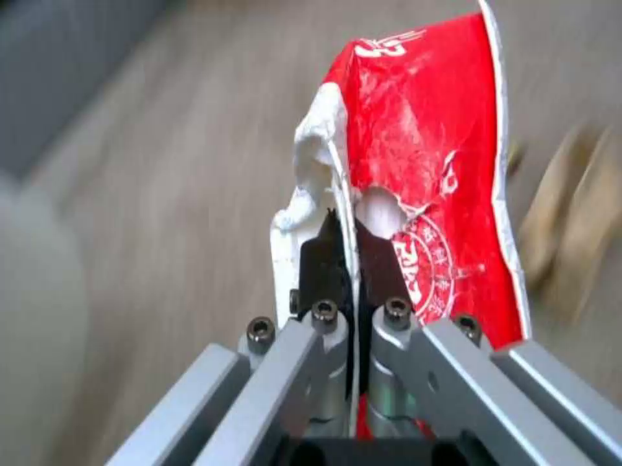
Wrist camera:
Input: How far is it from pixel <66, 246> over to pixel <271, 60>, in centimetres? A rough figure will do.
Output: The distance of pixel <66, 246> from pixel <271, 60> is about 54 cm.
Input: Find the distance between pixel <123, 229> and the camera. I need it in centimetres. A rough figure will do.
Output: Relative to the camera, pixel <123, 229> sits at a depth of 56 cm.
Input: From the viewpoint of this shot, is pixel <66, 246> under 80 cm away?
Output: Yes.
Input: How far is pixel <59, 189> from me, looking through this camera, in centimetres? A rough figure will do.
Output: Pixel <59, 189> sits 66 cm from the camera.
